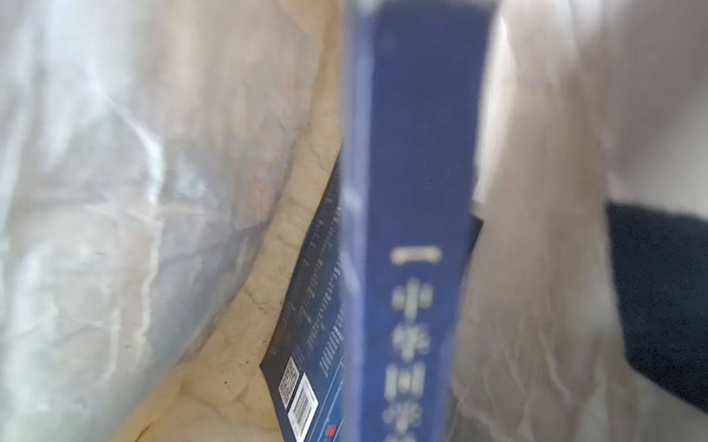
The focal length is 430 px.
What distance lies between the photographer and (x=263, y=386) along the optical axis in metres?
0.264

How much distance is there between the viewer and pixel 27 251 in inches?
3.86

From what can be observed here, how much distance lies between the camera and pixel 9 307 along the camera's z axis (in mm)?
100

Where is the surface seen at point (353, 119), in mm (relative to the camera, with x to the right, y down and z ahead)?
(0, -8, 38)

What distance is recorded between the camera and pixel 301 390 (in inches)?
8.08

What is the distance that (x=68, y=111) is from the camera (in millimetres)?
93

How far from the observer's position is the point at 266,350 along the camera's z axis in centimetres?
26.2

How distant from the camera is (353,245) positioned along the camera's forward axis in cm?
4.0

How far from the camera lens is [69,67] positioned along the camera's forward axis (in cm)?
9.1

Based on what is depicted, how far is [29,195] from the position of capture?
9.4cm
